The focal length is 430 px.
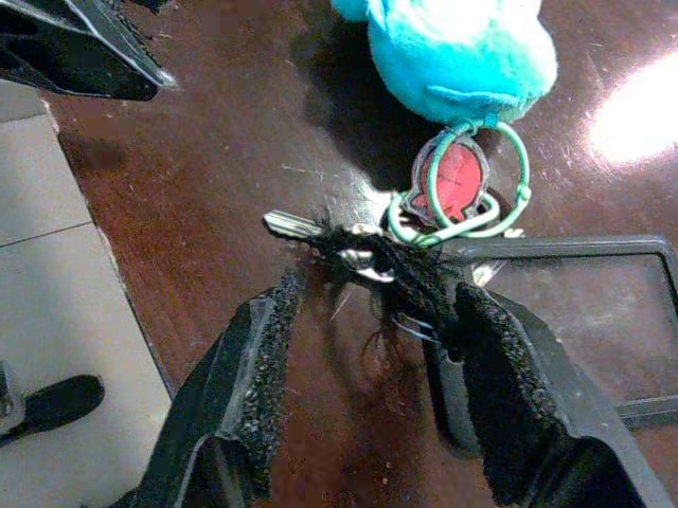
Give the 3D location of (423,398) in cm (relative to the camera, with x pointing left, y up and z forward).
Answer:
(-2.5, -4.5, 12.9)

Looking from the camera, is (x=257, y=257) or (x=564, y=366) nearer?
(x=564, y=366)

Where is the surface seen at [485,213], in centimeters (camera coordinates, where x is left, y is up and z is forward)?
(-4.9, 1.2, 14.5)

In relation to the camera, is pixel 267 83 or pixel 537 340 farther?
pixel 267 83

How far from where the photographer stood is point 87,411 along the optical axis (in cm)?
66.5

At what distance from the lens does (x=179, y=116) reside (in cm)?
14.6

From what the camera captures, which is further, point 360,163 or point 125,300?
point 360,163

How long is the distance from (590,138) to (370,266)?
0.366ft

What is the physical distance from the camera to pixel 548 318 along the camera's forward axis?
14.1 cm

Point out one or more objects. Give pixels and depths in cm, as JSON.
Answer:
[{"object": "green clip", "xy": [460, 201], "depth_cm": 14.5}, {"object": "keys", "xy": [367, 248], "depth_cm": 13.4}]

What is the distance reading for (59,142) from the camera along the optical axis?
5.41 inches

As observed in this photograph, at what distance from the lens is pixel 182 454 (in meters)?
0.064

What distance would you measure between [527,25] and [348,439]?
13.5 cm

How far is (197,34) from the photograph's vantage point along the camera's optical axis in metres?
0.158

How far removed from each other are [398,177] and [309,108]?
4.1 centimetres

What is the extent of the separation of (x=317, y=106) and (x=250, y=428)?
4.71 inches

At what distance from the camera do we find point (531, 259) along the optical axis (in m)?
0.146

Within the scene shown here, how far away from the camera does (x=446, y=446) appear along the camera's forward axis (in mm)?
126
